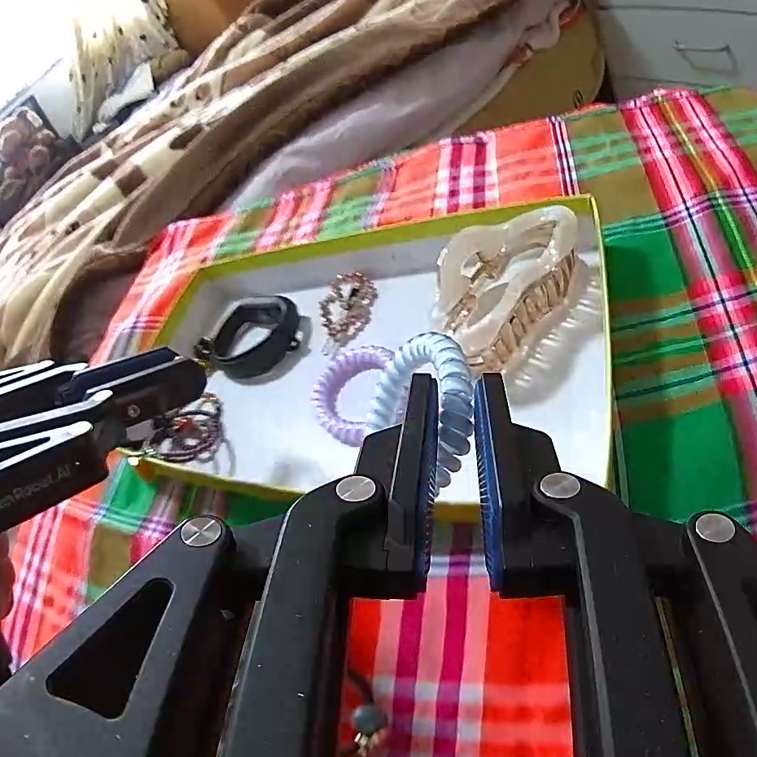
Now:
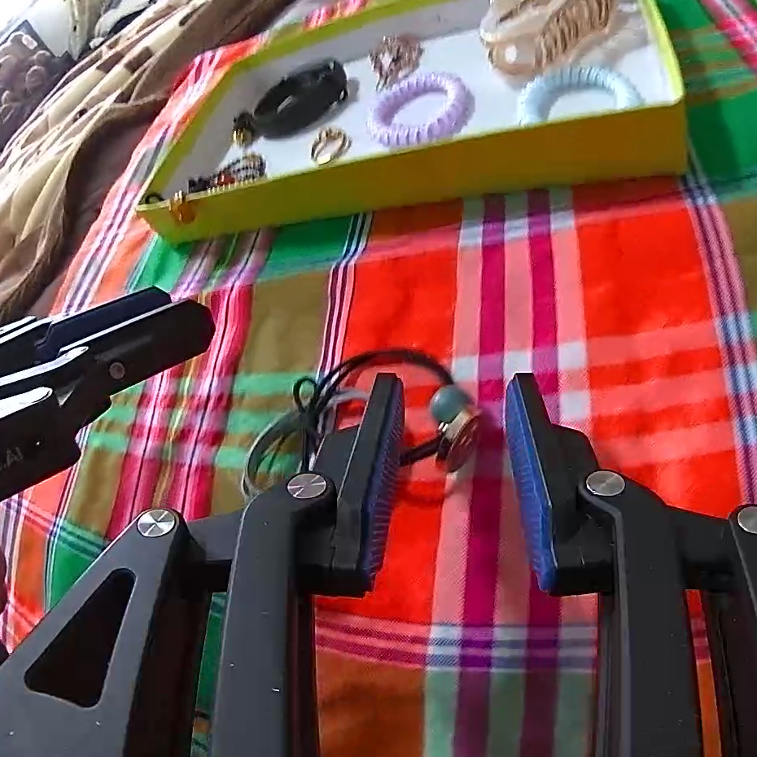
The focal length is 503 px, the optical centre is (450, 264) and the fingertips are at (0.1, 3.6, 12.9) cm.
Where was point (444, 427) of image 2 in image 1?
[361, 740]
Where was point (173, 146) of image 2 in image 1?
[143, 344]
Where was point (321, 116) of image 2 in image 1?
[274, 367]
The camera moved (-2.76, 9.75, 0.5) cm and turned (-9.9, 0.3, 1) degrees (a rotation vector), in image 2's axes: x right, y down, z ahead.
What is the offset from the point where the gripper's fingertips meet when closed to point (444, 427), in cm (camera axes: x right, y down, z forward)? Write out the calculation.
Same point in image 1: (361, 740)
Lens distortion: too large to triangulate
Estimated depth ≈ 13.9 cm
Right of the camera ≈ -0.2 cm
Down from the camera ≈ 4.7 cm
Offset = (right, down, depth) - fingertips = (-0.2, 4.7, 13.9) - (0.1, 3.6, 12.9) = (-0.3, 1.1, 1.0) cm
If I closed now, would that point be between the fingertips? maybe
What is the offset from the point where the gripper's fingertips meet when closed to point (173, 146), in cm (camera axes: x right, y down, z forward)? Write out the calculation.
Same point in image 1: (143, 344)
Lens distortion: too large to triangulate
Estimated depth ≈ 27.7 cm
Right of the camera ≈ -17.5 cm
Down from the camera ≈ -7.5 cm
Offset = (right, down, depth) - fingertips = (-17.5, -7.5, 27.7) - (0.1, 3.6, 12.9) = (-17.6, -11.1, 14.8) cm
If I closed now, would that point be between the fingertips? no
